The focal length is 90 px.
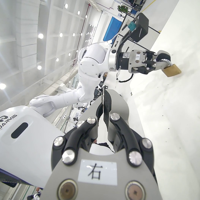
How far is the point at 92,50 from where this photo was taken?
29.7 cm

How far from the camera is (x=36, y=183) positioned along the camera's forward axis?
0.306 m

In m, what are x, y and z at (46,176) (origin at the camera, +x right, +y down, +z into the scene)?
(-0.193, 0.279, 0.315)

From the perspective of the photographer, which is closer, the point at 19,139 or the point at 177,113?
the point at 177,113

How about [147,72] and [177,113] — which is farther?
[147,72]

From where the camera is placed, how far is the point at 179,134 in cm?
19.8

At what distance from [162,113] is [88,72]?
27.9 centimetres

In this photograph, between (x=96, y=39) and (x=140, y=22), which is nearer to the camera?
(x=140, y=22)

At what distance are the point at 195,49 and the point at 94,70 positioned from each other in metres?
0.294

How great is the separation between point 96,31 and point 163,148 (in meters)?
6.814

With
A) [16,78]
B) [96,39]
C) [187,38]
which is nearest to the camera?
[187,38]

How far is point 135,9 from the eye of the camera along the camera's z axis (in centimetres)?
396.1

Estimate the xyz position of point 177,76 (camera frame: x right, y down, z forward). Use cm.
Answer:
(23.1, -6.9, 25.8)

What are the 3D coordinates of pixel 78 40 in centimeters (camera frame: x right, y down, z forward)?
(-137.3, -388.4, 560.0)

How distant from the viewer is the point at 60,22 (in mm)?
3732

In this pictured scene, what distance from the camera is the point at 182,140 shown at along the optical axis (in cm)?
18.6

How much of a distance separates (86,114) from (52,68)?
222.43 inches

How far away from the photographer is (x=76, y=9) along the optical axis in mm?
4250

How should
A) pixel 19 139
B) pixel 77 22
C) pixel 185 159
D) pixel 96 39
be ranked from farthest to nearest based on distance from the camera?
pixel 96 39, pixel 77 22, pixel 19 139, pixel 185 159

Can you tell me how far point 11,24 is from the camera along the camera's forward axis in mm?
2272

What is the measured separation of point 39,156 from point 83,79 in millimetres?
340

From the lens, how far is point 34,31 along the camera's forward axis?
297.2cm

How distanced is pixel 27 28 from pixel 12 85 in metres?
2.166
